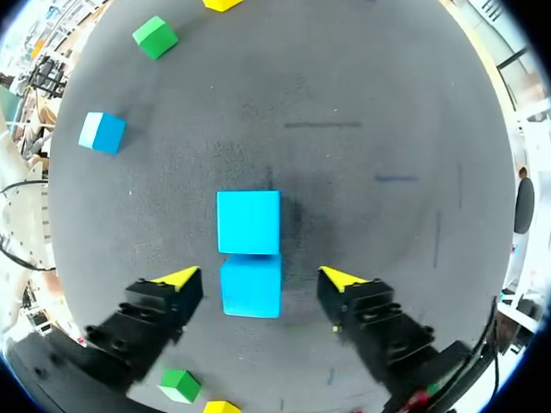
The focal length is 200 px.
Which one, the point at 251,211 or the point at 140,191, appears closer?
the point at 251,211

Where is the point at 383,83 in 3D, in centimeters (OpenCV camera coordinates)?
(8.0, -8.8, 10.5)

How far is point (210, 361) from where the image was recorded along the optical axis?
125mm

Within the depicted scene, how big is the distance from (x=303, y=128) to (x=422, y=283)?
0.144m

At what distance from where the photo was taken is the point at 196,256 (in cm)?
12.0

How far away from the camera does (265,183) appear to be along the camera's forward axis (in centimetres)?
11.5

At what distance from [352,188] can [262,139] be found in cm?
6.2

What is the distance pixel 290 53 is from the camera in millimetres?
109

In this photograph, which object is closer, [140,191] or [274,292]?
[274,292]

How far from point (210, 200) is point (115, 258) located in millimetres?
115

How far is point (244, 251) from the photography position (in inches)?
3.49

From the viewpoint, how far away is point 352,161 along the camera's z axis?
0.111 m

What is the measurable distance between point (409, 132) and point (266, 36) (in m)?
0.129

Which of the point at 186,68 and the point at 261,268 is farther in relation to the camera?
the point at 186,68

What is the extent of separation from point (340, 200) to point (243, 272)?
68 mm

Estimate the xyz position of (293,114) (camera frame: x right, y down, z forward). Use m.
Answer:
(0.012, -0.057, 0.112)

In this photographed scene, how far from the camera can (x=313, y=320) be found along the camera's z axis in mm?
117

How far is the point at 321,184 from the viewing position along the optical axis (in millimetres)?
113

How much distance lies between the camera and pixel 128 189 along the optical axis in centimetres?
12.2

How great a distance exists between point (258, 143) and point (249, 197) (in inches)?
1.72

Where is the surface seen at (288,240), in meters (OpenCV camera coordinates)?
(0.008, 0.020, 0.116)
